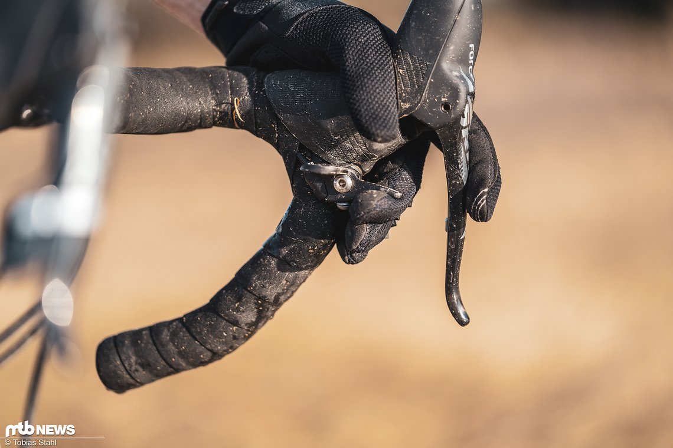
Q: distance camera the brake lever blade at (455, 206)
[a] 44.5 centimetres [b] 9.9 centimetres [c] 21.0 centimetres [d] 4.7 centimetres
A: a
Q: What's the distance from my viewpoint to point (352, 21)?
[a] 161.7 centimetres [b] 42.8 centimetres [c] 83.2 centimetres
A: b
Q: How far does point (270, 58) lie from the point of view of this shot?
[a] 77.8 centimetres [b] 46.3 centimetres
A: b
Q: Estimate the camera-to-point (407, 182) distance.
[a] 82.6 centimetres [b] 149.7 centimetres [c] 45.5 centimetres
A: c
